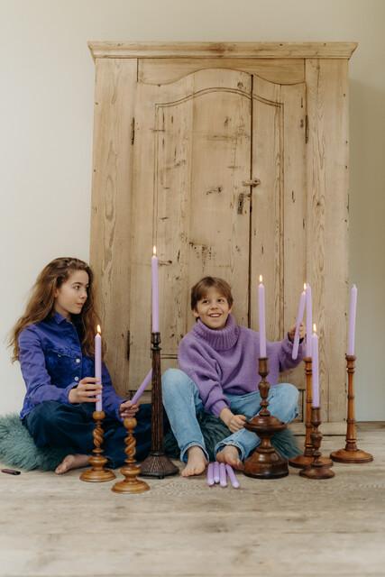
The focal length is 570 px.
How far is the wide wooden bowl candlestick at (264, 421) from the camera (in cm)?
169.6
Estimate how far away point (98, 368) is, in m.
1.62
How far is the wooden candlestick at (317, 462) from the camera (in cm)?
168.8
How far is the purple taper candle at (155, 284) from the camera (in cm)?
162.6
